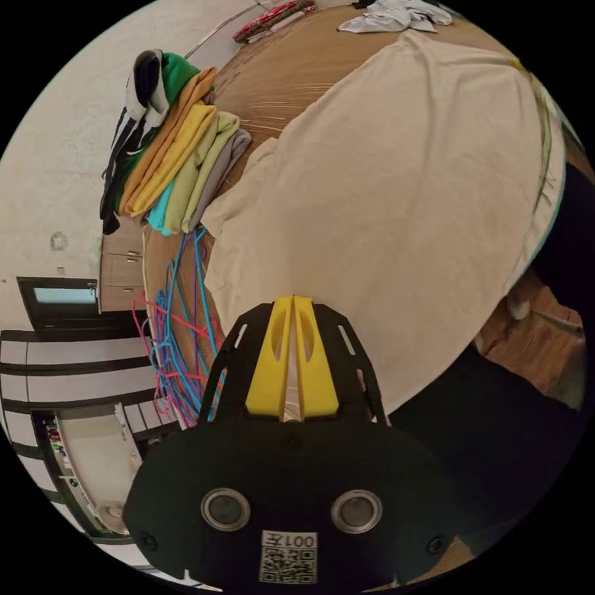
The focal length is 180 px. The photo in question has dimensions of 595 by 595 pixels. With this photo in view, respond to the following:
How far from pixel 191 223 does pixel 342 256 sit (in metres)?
0.325

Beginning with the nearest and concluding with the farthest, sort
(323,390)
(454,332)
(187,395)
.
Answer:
(323,390) < (454,332) < (187,395)

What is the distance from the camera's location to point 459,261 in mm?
90

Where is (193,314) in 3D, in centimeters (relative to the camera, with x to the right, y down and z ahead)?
(-21.6, 3.5, 34.4)

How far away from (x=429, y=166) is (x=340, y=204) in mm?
81

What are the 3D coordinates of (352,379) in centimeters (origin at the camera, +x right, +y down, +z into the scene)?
(2.3, 3.4, 7.1)

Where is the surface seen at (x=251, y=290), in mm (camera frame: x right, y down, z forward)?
(-51, -8, 201)

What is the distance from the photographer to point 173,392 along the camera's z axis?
1.243 ft

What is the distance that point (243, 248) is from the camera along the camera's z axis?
0.684ft

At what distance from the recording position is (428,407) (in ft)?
0.355

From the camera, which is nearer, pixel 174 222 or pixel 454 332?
pixel 454 332

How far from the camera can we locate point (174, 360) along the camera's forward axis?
29.0 cm

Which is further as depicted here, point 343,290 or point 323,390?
point 343,290

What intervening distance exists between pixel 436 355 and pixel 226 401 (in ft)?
0.408

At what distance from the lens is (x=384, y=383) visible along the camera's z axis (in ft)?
0.377

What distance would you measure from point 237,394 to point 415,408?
0.455 feet

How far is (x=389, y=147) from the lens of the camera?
0.363 ft

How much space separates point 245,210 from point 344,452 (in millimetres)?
243

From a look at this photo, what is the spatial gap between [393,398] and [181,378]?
1.524 ft

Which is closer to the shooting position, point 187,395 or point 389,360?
point 389,360

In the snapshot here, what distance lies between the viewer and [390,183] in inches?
4.69

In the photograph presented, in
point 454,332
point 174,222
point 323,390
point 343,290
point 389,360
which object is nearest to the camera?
point 323,390

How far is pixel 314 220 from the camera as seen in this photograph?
0.526 ft
